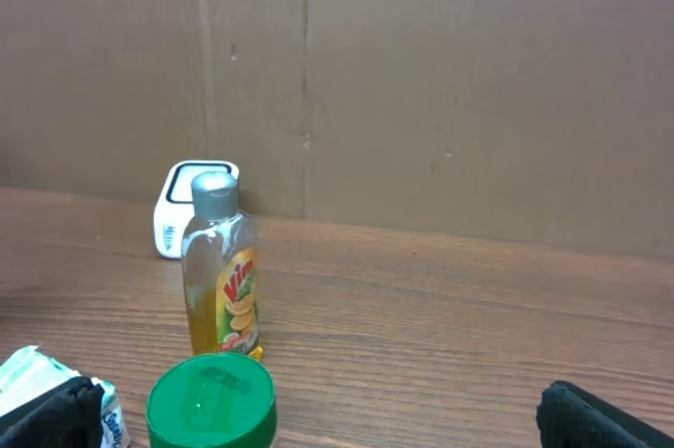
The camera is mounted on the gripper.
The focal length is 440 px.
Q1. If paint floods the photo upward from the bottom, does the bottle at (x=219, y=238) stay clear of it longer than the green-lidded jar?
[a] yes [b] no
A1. [a] yes

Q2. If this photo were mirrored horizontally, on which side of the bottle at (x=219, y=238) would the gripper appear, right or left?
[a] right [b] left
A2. [b] left

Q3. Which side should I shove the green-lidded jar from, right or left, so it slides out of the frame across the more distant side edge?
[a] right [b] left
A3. [b] left

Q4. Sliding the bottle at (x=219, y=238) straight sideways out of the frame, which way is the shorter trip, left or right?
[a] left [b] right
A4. [a] left

